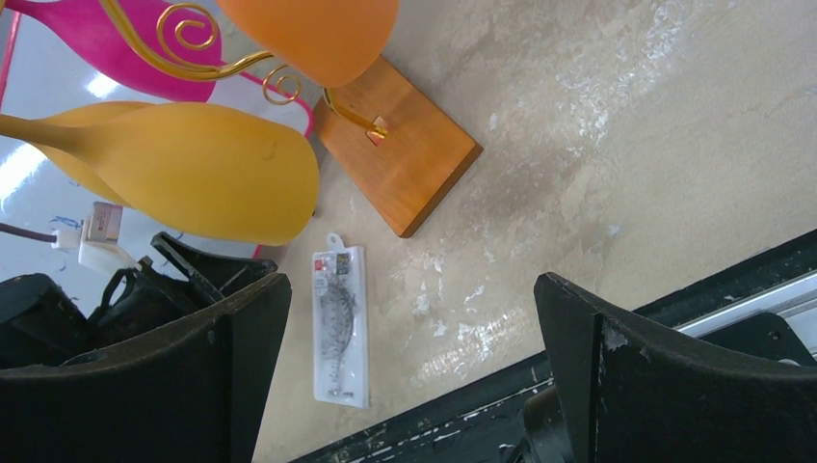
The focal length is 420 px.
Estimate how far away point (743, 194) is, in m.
0.29
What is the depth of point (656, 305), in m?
0.31
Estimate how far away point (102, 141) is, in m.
0.20
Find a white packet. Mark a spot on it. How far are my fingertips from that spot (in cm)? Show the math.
Where the fingertips would meet: pixel (411, 281), depth ≈ 15.0 cm
White packet: pixel (338, 265), depth ≈ 49.2 cm
Ahead = object depth - fingertip depth = 49.2 - 15.0 = 34.2 cm
Right of the fingertips ≈ -8.9 cm
Down from the fingertips ≈ 1.7 cm
Total distance = √(ahead² + right² + down²) = √(34.2² + (-8.9)² + 1.7²) = 35.4 cm
